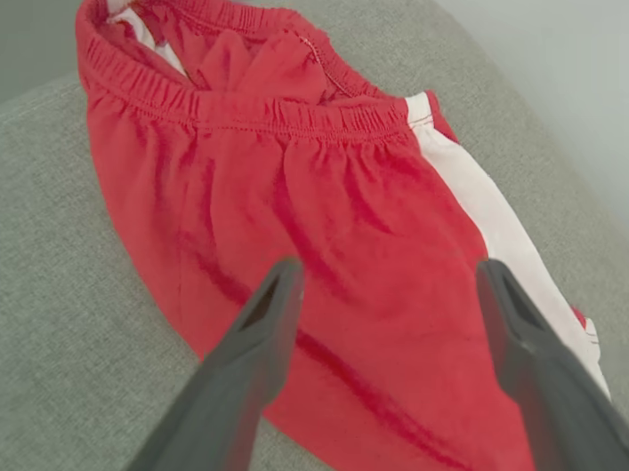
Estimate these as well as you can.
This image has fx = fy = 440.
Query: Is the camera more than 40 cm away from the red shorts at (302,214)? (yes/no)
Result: No
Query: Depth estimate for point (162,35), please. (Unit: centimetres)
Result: Close to 20.2 cm.
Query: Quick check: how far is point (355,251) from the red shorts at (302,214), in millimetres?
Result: About 27 mm apart.
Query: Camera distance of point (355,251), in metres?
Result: Depth: 0.181 m.
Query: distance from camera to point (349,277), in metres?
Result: It's 0.177 m away.
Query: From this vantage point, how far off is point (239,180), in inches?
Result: I'd say 7.1 in.
